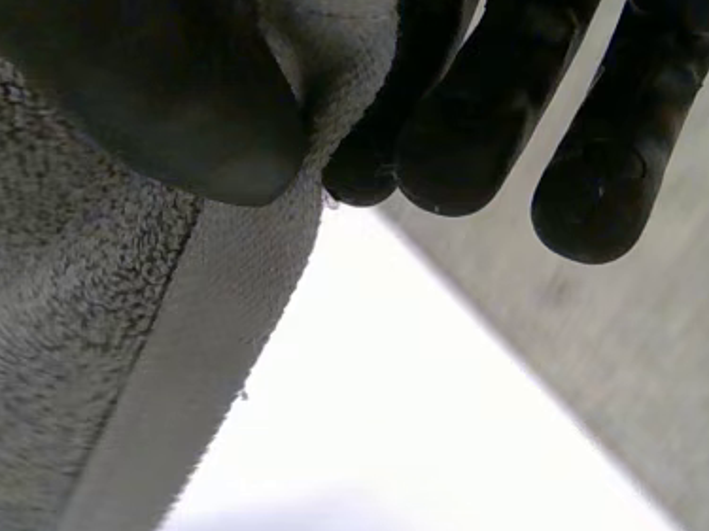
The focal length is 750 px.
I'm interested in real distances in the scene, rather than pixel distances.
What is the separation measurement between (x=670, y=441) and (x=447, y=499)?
8.86 inches

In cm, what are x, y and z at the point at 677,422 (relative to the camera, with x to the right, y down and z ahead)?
(26.0, 12.6, 59.8)

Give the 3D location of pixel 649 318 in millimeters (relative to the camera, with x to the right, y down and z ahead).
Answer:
(236, 42, 596)

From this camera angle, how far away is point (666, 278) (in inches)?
22.95

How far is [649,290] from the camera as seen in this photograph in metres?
0.592

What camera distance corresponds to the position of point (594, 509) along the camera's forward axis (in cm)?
55.9

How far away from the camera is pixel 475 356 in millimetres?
620

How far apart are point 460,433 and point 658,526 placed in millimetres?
185

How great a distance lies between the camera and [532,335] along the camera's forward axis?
659 mm

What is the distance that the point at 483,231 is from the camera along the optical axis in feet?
2.194

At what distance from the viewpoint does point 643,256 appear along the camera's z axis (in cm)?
58.9

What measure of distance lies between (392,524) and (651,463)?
271 millimetres

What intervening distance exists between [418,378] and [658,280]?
8.11 inches

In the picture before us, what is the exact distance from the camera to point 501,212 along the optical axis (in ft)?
2.143

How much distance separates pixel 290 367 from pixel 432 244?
0.247m

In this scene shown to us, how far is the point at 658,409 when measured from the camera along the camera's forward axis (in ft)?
1.985

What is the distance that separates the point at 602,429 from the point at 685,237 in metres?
0.181

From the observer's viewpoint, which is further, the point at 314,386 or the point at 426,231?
the point at 426,231

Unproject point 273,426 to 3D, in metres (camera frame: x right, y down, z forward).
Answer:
(-0.051, 0.101, 0.470)

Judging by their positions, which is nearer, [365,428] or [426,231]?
[365,428]

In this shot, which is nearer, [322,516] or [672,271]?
[322,516]
